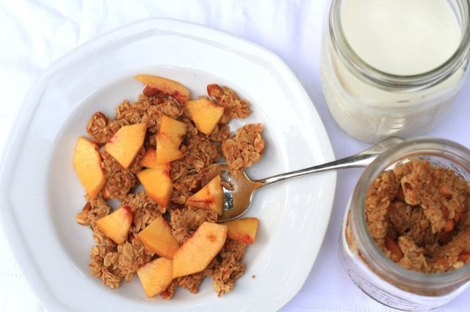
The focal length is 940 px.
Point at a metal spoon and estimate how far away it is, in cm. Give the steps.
Pixel: (247, 187)
Edges: (224, 193), (404, 140)
Apparent span = √((404 − 224)² + (193 − 140)²) = 188 px
Real span ≈ 13.5 cm
Depth = focal length × real span ÷ apparent span = 940 × 13.5 ÷ 188 = 67.5 cm
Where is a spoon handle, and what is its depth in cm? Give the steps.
Pixel: (338, 163)
Edges: (260, 185), (404, 140)
Apparent span = √((404 − 260)² + (185 − 140)²) = 151 px
Real span ≈ 10.4 cm
Depth = focal length × real span ÷ apparent span = 940 × 10.4 ÷ 151 = 64.7 cm
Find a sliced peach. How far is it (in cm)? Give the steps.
Pixel: (88, 166)
Edges: (82, 137), (95, 197)
Apparent span = √((95 − 82)² + (197 − 137)²) = 61 px
Real span ≈ 4.4 cm
Depth = focal length × real span ÷ apparent span = 940 × 4.4 ÷ 61 = 67.8 cm
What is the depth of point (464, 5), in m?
0.585
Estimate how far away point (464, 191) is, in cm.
58.7
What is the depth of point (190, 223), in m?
0.662
